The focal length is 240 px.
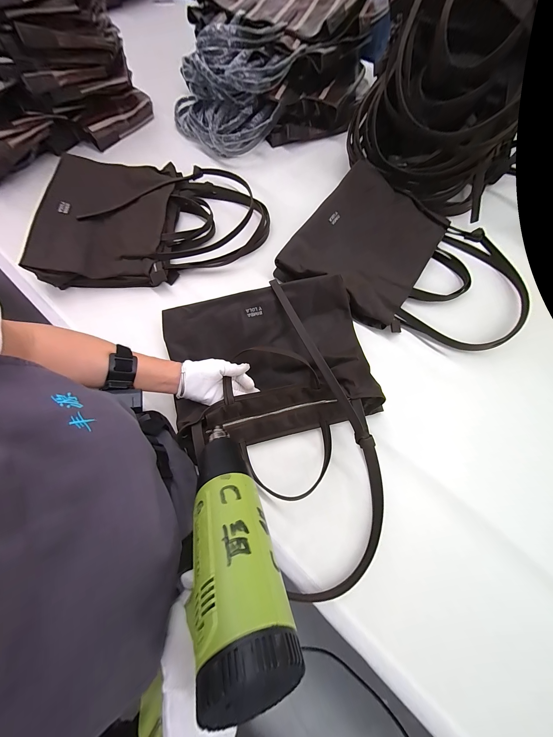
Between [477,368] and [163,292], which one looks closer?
[477,368]

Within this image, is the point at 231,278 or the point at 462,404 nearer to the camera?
the point at 462,404

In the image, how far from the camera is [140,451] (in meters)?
0.232

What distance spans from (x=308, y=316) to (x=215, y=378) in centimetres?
22.4

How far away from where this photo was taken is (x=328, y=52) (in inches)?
25.79

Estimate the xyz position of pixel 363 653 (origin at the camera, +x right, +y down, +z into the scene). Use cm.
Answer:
(12.3, 40.2, 33.5)

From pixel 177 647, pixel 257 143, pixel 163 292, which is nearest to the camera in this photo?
pixel 177 647

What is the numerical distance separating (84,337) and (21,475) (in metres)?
0.241

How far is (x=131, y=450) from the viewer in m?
0.221

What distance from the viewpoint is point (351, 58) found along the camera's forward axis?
678 millimetres

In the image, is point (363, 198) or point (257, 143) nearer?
point (363, 198)

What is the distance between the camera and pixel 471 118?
549mm

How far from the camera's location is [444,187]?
0.615 meters

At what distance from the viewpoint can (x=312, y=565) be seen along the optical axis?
1.234ft

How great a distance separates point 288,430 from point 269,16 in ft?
4.078

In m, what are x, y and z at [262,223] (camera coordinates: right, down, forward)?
(-0.036, -0.359, 0.585)

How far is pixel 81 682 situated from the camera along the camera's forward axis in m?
0.139

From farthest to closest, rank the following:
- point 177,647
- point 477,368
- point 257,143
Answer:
point 257,143 → point 477,368 → point 177,647

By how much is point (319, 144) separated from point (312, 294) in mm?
640

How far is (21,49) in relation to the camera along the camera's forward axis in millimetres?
537

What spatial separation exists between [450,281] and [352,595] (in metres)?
0.615

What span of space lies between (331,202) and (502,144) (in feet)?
1.568

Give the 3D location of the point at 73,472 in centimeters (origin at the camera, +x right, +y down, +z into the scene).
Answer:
(-14.8, 7.6, 17.3)
